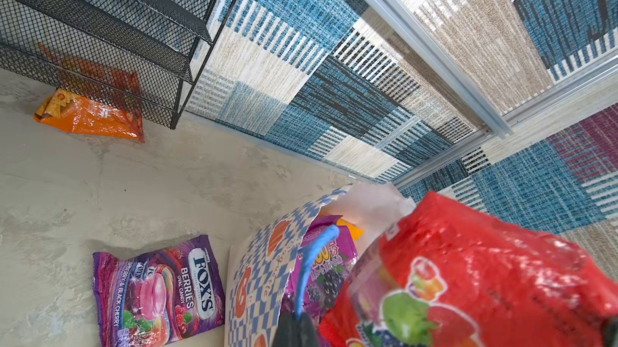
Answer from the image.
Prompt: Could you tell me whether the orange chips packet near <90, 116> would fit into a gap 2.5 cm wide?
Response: no

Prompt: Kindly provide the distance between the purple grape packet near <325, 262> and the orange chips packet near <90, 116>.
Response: 41.4 cm

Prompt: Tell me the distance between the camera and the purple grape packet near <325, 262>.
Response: 32.1 cm

